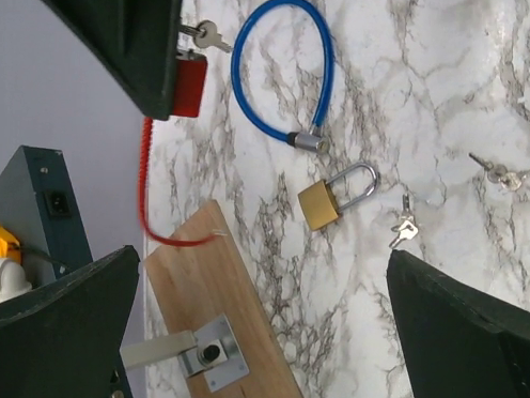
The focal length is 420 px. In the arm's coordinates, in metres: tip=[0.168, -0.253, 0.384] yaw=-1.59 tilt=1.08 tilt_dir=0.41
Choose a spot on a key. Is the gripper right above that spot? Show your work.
Key: at (208, 36)
Where the gripper would land: (488, 238)
Error right in the image ≈ -0.056 m
Error up in the image ≈ 0.107 m
Image right, in the arm's axes = (cos(yaw), sin(yaw)) = (cos(-1.59), sin(-1.59)) = (-0.019, -1.000)
Image up, in the arm's axes = (-sin(yaw), cos(yaw)) = (1.000, -0.019)
Move = error right × image right + error up × image up = -0.056 × (-0.019, -1.000) + 0.107 × (1.000, -0.019) = (0.108, 0.054) m
New position = tip + move = (0.168, -0.253) + (0.108, 0.054) = (0.276, -0.199) m
Distance to move = √(0.108² + 0.054²) = 0.121 m
Lined up (within 0.02 m)? 0.121 ≥ 0.02, so no
